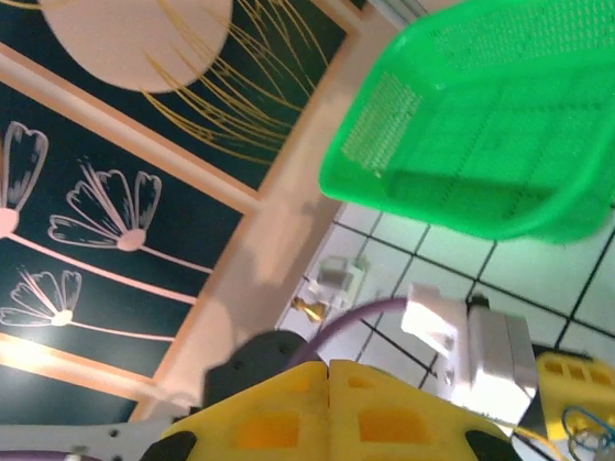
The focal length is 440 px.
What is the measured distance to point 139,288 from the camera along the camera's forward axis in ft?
2.203

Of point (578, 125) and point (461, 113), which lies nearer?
point (578, 125)

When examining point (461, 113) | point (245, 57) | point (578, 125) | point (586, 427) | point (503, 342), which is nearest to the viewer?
point (503, 342)

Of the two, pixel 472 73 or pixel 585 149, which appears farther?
pixel 472 73

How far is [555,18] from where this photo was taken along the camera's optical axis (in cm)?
41.3

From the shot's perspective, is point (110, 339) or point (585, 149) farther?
point (110, 339)

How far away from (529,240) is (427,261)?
0.398ft

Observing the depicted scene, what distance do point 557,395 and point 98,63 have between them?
24.96 inches

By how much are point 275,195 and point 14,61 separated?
396 millimetres

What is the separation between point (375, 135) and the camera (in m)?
0.608

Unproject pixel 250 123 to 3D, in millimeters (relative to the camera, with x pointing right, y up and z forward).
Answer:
(-90, 169, 689)

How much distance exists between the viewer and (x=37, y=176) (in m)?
0.586

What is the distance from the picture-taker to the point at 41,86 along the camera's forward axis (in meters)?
0.567

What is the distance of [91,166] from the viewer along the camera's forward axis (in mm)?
611

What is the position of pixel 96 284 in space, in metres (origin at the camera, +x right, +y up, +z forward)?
(-0.310, -0.079, 0.644)

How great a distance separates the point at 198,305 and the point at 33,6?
1.542ft

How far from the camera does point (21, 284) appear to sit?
23.72 inches

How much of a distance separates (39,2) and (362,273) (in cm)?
53.7

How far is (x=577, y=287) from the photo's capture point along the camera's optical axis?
0.345 meters

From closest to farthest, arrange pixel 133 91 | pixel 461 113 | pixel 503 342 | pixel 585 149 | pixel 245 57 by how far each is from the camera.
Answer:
pixel 503 342 < pixel 585 149 < pixel 461 113 < pixel 133 91 < pixel 245 57

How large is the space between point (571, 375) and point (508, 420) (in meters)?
0.067

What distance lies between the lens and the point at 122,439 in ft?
0.882

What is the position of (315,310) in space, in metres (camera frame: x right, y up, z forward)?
(0.011, -0.111, 0.602)
